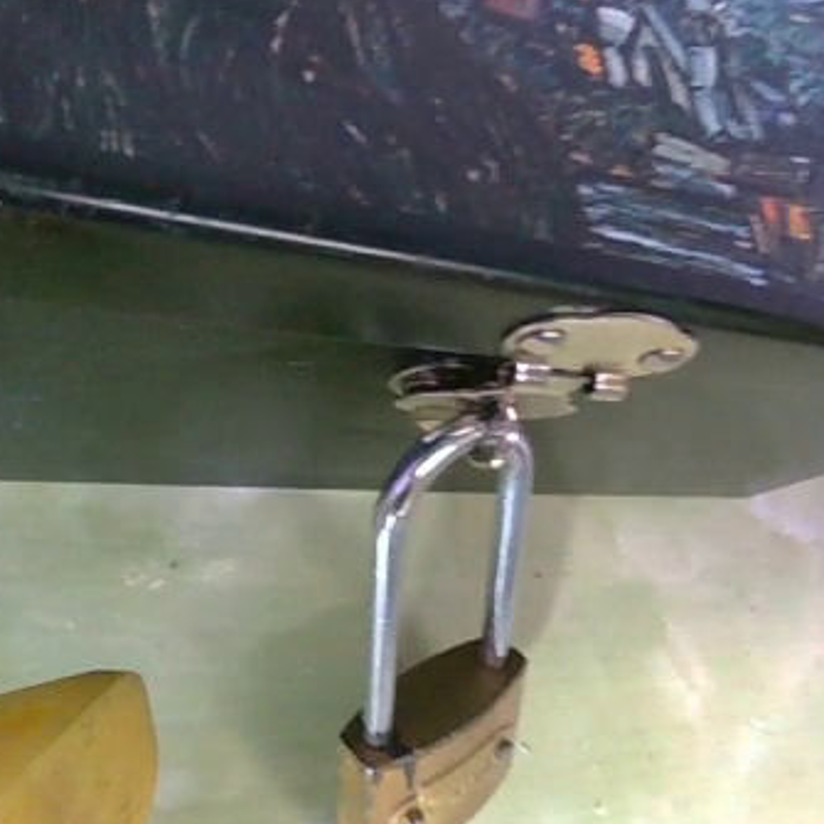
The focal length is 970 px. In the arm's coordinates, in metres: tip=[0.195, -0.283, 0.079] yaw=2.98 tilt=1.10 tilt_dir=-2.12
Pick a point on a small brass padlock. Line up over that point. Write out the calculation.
Small brass padlock: pixel (434, 758)
Going straight down, the gripper lands at: (246, 714)
Gap right in the image ≈ 0.017 m
Gap up in the image ≈ -0.005 m
Image right, in the arm's axes = (cos(yaw), sin(yaw)) = (cos(2.98), sin(2.98)) = (-0.987, 0.161)
Image up, in the arm's axes = (-sin(yaw), cos(yaw)) = (-0.161, -0.987)
Move = gap right × image right + gap up × image up = 0.017 × (-0.987, 0.161) + (-0.005) × (-0.161, -0.987) = (-0.016, 0.008) m
Goal = tip + move = (0.195, -0.283) + (-0.016, 0.008) = (0.179, -0.275) m
Length of the move = √((-0.016)² + 0.008²) = 0.018 m
Lined up already (within 0.02 m)? 0.018 < 0.02, so yes
